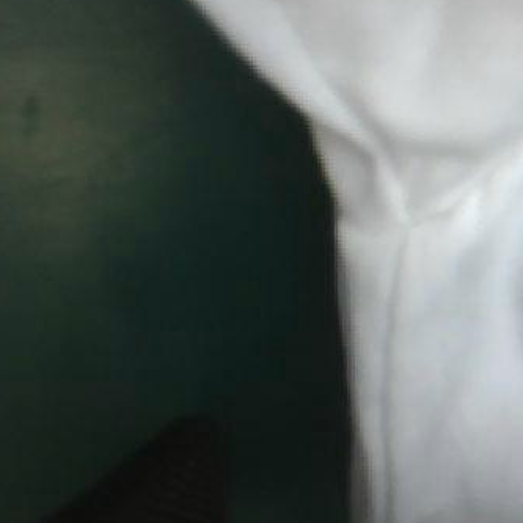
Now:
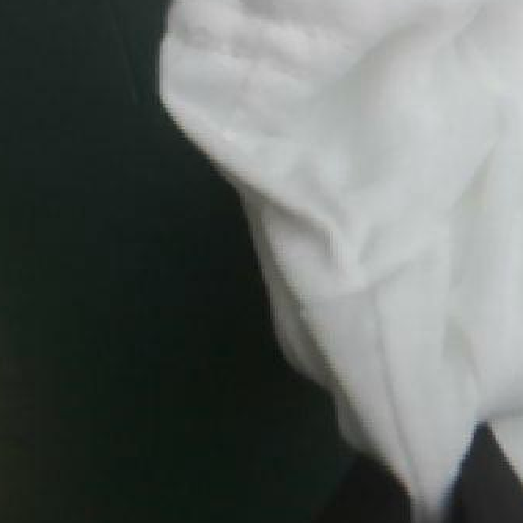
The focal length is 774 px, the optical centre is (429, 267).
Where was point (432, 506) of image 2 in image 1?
moved
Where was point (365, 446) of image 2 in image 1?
on the gripper
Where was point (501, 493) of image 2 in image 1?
on the gripper
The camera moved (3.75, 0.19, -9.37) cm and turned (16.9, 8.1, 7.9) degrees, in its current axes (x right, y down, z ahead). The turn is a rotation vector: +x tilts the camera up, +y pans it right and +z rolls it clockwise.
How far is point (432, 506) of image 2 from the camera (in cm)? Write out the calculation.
In image 1: it moved, so can't triangulate
Depth by eye ≈ 10.1 cm
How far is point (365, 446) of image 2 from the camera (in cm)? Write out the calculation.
In image 1: it moves with the camera, so can't triangulate
Depth by eye ≈ 10.6 cm
